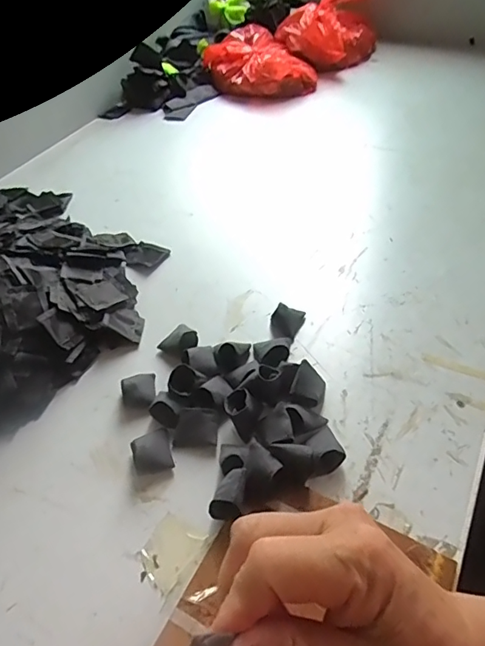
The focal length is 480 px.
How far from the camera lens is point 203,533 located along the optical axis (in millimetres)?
418

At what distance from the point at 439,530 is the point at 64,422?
14.62 inches

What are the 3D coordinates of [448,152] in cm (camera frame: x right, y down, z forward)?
(33.8, -28.1, 77.3)

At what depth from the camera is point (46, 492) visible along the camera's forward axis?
0.46 meters

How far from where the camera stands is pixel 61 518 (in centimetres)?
44.0

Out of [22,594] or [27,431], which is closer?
[22,594]

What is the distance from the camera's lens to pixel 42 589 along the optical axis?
40.4cm

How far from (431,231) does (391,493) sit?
384mm

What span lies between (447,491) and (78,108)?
1.04 meters

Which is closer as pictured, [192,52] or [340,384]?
[340,384]

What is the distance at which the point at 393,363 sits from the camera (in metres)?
0.52

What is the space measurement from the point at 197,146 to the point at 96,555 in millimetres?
728

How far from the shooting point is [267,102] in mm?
1025

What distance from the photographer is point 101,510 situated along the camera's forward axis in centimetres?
44.3

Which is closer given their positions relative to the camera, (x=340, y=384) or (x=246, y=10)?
(x=340, y=384)

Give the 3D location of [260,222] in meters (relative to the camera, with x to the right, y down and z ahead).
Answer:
(0.027, -0.153, 0.726)

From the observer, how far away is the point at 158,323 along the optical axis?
592mm

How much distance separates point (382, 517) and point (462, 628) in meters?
0.24

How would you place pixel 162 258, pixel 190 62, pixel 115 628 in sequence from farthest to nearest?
pixel 190 62 > pixel 162 258 > pixel 115 628

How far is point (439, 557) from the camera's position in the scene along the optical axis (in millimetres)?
379

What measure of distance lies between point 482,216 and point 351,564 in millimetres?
631

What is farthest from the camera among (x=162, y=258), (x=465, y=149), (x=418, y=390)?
(x=465, y=149)

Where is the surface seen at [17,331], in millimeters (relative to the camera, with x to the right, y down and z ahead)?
(-241, 9, 526)
